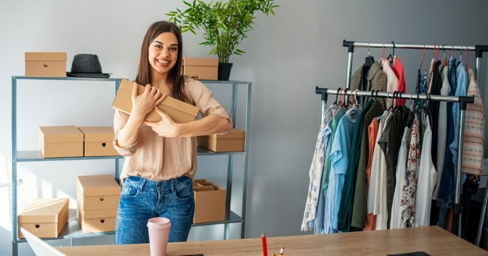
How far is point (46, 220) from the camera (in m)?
2.94
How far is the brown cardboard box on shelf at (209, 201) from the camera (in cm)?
336.3
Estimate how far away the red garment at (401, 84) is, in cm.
313.7
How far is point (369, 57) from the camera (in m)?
3.25
